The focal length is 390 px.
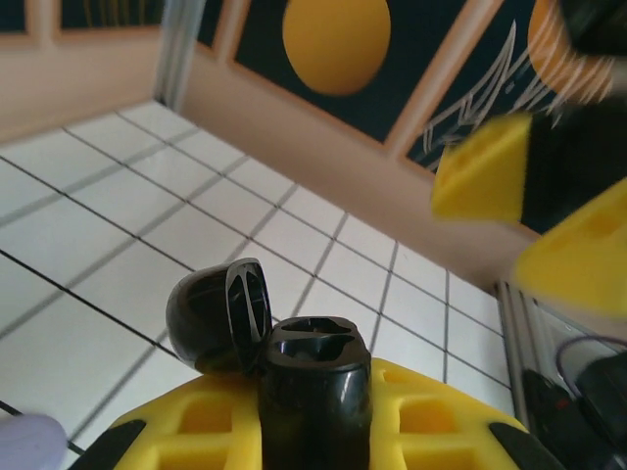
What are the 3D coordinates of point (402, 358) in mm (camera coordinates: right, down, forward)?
(110, 148, 469)

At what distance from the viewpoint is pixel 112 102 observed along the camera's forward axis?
0.625m

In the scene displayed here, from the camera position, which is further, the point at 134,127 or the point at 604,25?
the point at 134,127

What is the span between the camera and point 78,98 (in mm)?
565

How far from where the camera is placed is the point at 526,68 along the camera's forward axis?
0.559 meters

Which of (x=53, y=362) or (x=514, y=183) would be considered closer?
(x=514, y=183)

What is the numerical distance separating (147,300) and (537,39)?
0.610 m

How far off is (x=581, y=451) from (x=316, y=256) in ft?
1.244

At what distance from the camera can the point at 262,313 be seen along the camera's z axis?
89mm

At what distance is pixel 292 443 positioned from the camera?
0.064 metres

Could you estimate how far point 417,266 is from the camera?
638 mm

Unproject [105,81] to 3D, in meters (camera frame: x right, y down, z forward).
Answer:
(-0.321, -0.242, 0.597)

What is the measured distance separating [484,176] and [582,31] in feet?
0.225

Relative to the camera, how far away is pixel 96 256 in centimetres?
40.0

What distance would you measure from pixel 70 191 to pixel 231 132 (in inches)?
14.13

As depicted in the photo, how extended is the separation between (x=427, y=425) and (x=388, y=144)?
2.116 feet

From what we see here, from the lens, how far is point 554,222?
8.38 inches

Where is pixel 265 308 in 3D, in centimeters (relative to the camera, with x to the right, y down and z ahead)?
(-1.1, 1.7, 9.2)

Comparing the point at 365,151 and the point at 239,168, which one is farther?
the point at 365,151

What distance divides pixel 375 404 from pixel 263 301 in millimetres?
36

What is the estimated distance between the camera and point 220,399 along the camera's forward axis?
71mm

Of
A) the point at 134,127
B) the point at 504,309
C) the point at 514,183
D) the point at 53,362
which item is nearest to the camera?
the point at 514,183

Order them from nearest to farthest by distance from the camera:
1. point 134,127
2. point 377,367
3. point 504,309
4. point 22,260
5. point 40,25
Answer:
1. point 377,367
2. point 22,260
3. point 40,25
4. point 134,127
5. point 504,309
